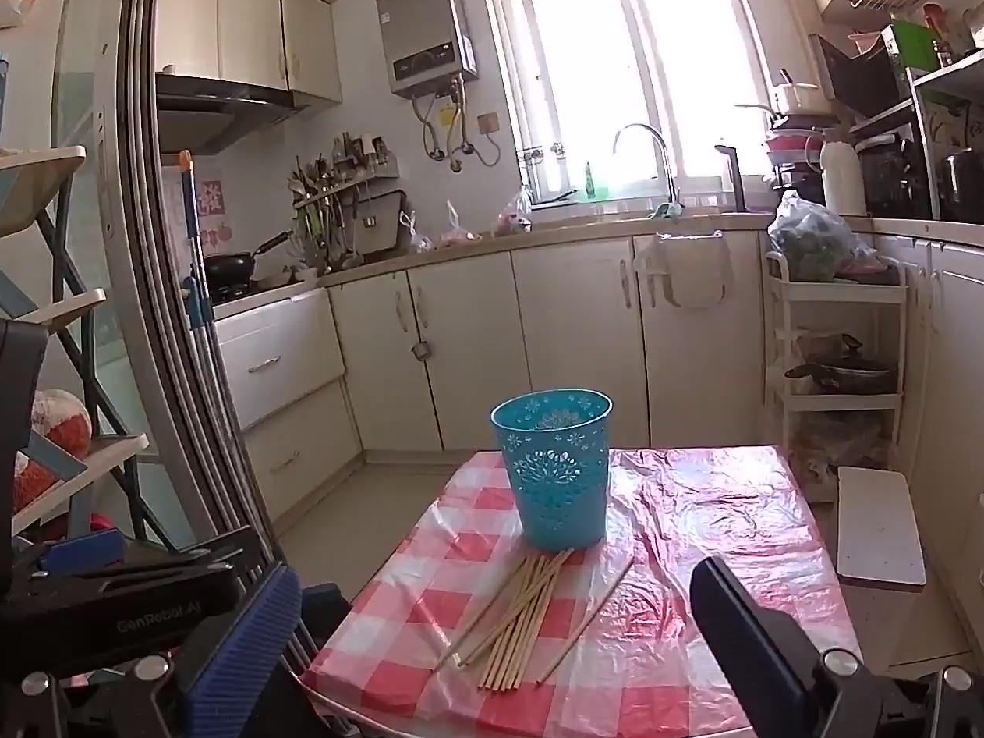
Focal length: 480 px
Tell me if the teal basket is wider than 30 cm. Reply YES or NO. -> NO
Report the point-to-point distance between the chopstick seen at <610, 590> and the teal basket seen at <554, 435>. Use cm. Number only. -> 16.6
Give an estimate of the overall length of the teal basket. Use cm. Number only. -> 18.9
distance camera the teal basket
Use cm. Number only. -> 46.6
